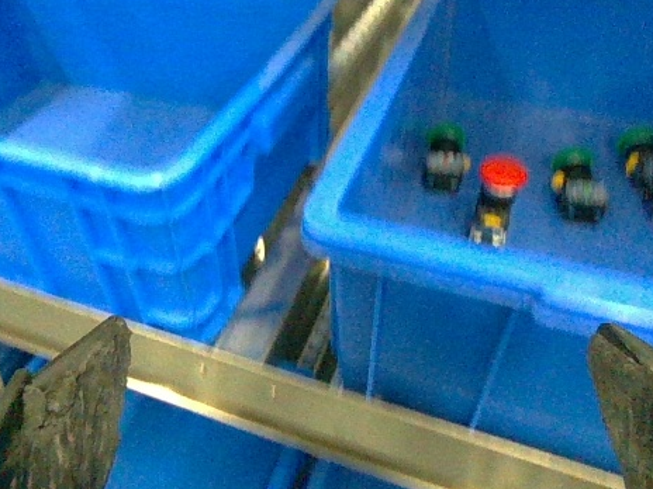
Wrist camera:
For alignment with the blue box located at x=477, y=344, is a rightward move of the end effector required? Reply YES or NO.
YES.

How far is the red button located at x=503, y=170 from my fingertips, in centimetres?
42.6 centimetres.

How much further along its pointing direction must the tool tip go to reach the level of the blue box located at x=477, y=344, in centimetres?
14.6 centimetres.

